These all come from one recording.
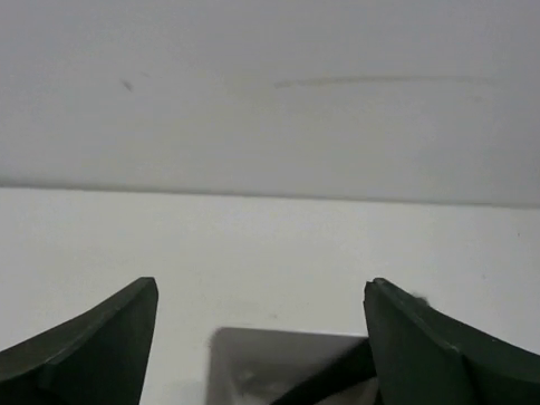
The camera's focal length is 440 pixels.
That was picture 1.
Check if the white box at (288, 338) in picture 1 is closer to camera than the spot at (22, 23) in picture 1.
yes
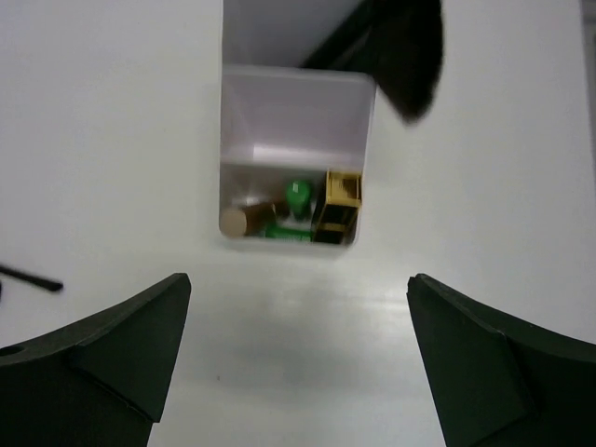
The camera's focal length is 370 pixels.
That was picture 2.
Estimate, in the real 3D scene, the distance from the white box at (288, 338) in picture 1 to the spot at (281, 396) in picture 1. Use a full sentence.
The straight-line distance between the white box at (288, 338) in picture 1 and the spot at (281, 396) in picture 1 is 2.1 inches.
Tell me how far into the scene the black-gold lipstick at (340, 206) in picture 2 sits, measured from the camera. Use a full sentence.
The black-gold lipstick at (340, 206) in picture 2 is at a depth of 8.9 inches.
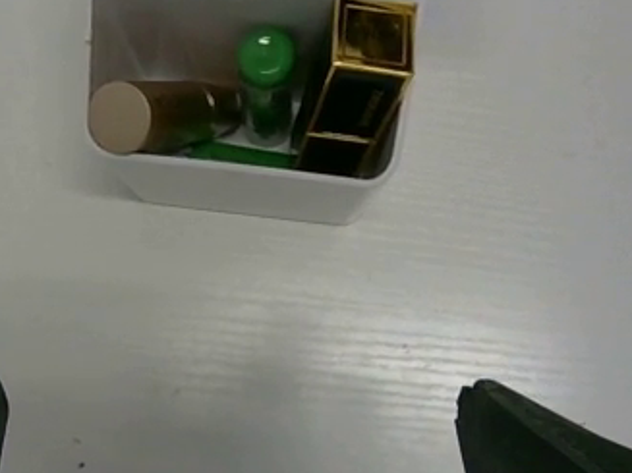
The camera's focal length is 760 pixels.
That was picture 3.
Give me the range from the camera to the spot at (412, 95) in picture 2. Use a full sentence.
From the look of it, the spot at (412, 95) in picture 2 is 7.4 inches from the camera.
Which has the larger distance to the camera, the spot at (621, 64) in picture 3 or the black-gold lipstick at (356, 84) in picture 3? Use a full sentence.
For the spot at (621, 64) in picture 3 versus the black-gold lipstick at (356, 84) in picture 3, the deeper object is the spot at (621, 64) in picture 3.
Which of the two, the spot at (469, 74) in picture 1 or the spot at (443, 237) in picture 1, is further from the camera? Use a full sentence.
Comparing the spot at (469, 74) in picture 1 with the spot at (443, 237) in picture 1, the object at greater depth is the spot at (443, 237) in picture 1.
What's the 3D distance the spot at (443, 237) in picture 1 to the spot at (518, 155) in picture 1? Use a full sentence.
The segment joining the spot at (443, 237) in picture 1 and the spot at (518, 155) in picture 1 has a length of 3.9 inches.
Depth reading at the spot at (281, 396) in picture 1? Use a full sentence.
The estimated depth of the spot at (281, 396) in picture 1 from the camera is 10.2 inches.
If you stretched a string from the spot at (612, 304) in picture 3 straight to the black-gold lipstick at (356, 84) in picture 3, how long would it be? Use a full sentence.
Going straight from the spot at (612, 304) in picture 3 to the black-gold lipstick at (356, 84) in picture 3 covers 5.8 inches.
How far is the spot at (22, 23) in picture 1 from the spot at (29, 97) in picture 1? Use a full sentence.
The segment joining the spot at (22, 23) in picture 1 and the spot at (29, 97) in picture 1 has a length of 2.9 inches.
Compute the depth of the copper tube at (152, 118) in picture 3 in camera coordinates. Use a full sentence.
The camera sees the copper tube at (152, 118) in picture 3 at a depth of 8.5 inches.
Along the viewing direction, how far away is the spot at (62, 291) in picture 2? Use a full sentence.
Relative to the camera, the spot at (62, 291) in picture 2 sits at a depth of 12.2 inches.
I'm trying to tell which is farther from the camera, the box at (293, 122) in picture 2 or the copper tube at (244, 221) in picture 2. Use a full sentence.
When the box at (293, 122) in picture 2 and the copper tube at (244, 221) in picture 2 are compared by camera distance, the farther is the box.
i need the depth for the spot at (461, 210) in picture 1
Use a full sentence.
Looking through the camera, the spot at (461, 210) in picture 1 is about 17.6 inches away.
